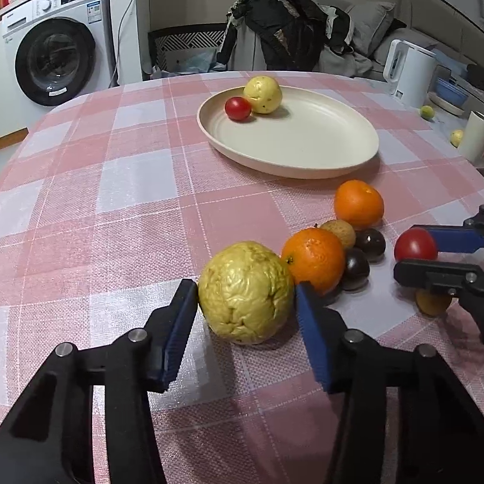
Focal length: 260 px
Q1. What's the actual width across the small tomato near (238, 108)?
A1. 3.0 centimeters.

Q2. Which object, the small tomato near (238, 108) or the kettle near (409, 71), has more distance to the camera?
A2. The kettle.

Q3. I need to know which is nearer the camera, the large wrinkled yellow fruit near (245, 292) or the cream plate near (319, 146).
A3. The large wrinkled yellow fruit.

